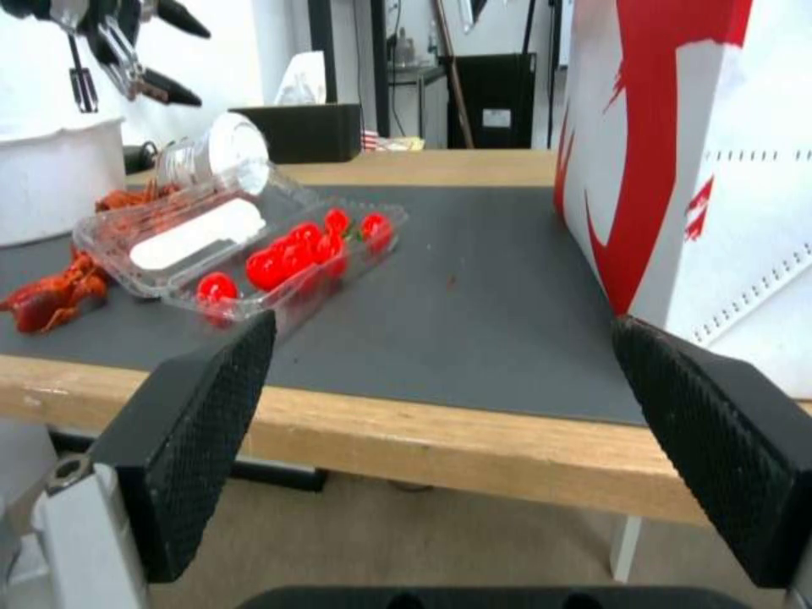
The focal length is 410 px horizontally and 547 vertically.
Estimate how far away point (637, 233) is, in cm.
22.9
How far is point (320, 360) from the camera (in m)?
0.265
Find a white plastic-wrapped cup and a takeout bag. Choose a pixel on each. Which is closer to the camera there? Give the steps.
White plastic-wrapped cup: pixel (233, 140), depth ~ 50.4 cm
Takeout bag: pixel (683, 197), depth ~ 18.5 cm
Comparison: 18.5 < 50.4
Answer: takeout bag
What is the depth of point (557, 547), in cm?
107.5
